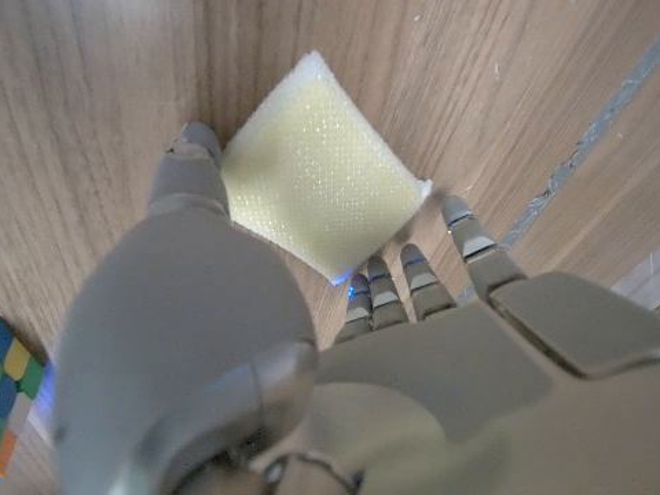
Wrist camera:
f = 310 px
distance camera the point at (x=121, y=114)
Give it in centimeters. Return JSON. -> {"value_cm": 11.1}
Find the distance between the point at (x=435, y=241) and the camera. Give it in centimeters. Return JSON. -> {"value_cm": 19.7}
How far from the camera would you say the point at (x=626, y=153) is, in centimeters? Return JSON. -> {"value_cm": 19.8}
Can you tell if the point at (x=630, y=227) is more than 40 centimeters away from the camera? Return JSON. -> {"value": false}
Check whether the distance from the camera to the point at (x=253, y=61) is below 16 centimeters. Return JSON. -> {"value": true}
